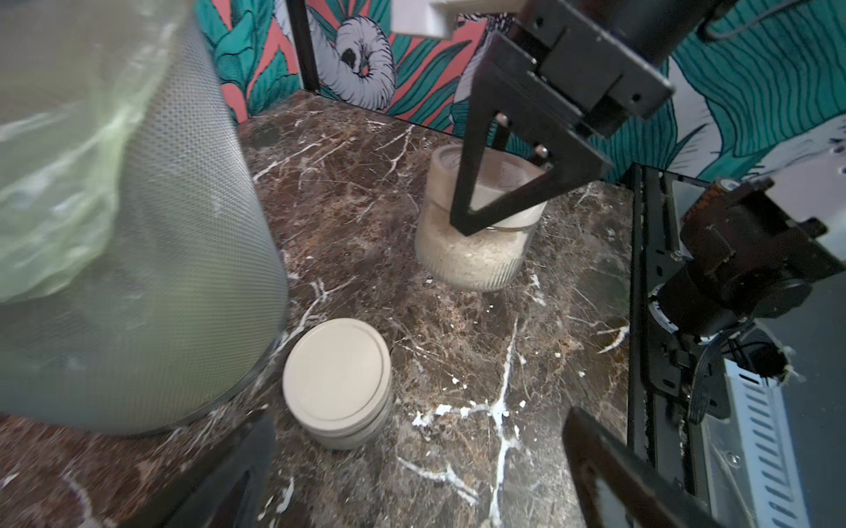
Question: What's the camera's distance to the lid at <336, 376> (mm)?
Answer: 220

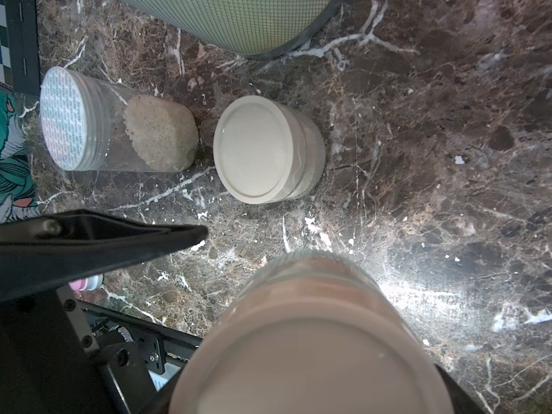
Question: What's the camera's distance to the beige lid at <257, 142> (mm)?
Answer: 204

